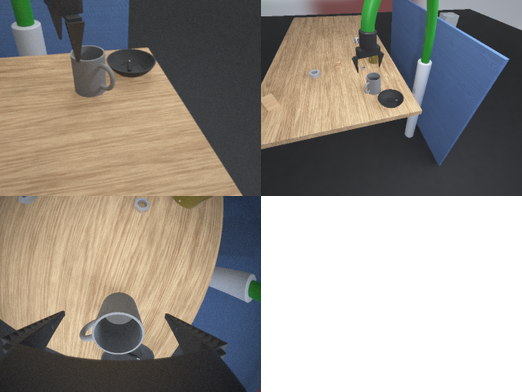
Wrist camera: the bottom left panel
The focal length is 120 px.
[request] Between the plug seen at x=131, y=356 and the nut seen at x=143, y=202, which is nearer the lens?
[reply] That would be the nut.
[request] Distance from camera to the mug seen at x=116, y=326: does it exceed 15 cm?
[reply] Yes.
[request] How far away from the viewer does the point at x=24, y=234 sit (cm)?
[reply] It's roughly 15.9 cm from the lens.
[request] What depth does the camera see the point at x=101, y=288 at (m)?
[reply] That's 0.212 m.
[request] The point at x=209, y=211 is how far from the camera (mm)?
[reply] The camera is 181 mm from the point at x=209, y=211.
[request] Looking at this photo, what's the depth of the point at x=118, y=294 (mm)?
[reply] Somewhere near 201 mm.
